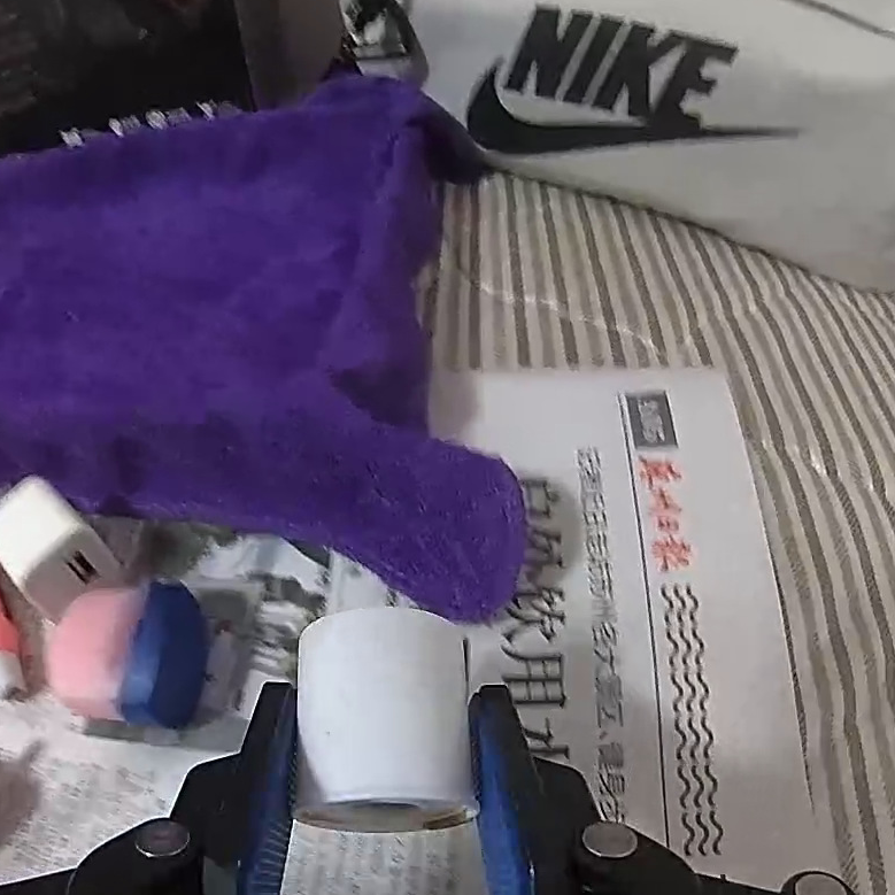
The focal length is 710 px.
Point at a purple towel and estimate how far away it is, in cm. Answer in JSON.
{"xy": [176, 322], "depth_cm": 25.1}
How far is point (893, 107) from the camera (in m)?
0.167
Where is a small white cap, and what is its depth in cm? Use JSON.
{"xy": [4, 674], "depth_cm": 16.6}
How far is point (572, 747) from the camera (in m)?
0.147
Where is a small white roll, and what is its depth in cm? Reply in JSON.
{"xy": [380, 679], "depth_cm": 10.4}
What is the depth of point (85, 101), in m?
0.357
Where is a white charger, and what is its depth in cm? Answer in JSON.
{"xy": [36, 534], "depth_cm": 17.1}
